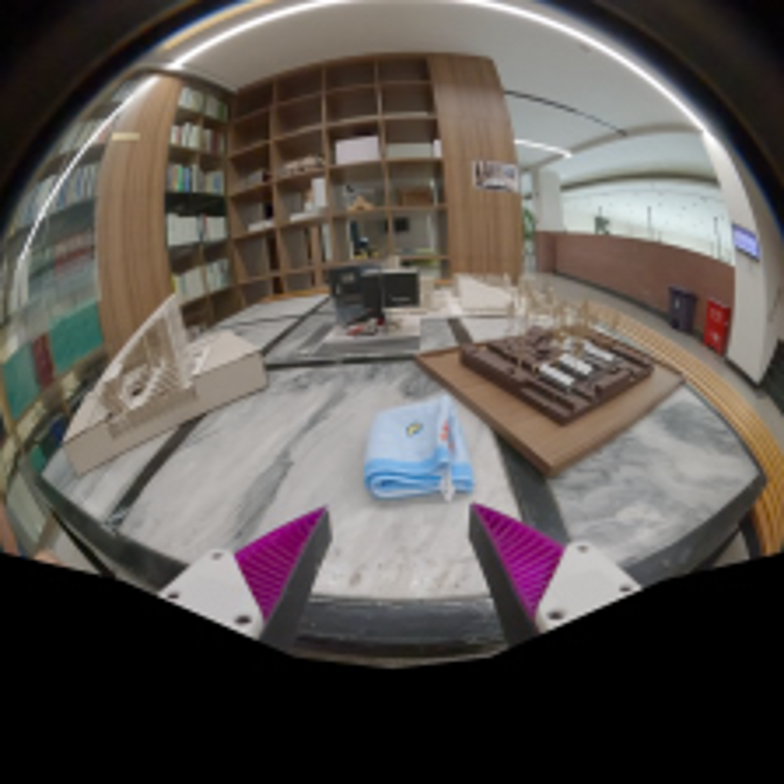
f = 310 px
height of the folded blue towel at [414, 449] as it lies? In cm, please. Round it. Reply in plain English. Its top is 6 cm up.
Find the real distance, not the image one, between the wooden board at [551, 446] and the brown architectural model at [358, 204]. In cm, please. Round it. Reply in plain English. Looks like 282 cm.
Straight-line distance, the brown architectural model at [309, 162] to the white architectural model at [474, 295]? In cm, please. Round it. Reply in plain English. It comes to 239 cm.
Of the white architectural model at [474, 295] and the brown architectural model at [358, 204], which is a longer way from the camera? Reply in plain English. the brown architectural model
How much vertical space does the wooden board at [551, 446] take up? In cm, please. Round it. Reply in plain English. I'd say 2 cm.
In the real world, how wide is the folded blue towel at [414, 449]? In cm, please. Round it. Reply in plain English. roughly 12 cm
